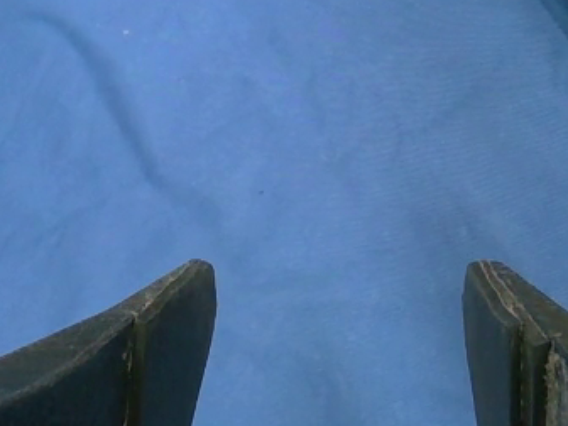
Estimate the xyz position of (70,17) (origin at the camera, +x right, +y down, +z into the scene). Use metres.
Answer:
(-0.112, -0.103, 0.365)

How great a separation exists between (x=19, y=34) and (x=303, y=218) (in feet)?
0.64

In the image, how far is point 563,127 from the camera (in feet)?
0.86

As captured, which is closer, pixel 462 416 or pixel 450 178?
pixel 462 416

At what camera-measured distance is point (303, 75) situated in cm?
31.1

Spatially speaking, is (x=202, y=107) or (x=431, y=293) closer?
(x=431, y=293)

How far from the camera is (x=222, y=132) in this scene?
1.049ft

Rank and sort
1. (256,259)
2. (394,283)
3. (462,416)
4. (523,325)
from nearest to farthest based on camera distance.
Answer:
(523,325) → (462,416) → (394,283) → (256,259)

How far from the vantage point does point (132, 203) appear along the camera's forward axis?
32.9 cm

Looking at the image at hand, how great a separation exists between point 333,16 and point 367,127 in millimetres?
59

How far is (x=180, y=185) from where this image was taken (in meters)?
0.32

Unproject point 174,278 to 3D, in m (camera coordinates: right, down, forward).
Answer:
(-0.020, 0.012, 0.132)

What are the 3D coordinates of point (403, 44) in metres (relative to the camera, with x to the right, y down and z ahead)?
(0.054, -0.076, 0.296)

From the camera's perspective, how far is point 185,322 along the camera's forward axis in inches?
5.09

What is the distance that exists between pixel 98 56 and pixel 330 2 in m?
0.12

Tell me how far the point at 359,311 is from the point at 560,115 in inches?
4.64

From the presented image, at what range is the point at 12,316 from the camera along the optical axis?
339 mm

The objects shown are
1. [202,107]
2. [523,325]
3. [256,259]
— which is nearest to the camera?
[523,325]

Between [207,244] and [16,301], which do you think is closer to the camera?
[207,244]

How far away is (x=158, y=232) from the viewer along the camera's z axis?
32.1cm

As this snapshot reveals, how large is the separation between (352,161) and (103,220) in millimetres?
125

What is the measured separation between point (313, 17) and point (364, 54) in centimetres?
3.3

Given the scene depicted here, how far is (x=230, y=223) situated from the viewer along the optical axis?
30.8 centimetres
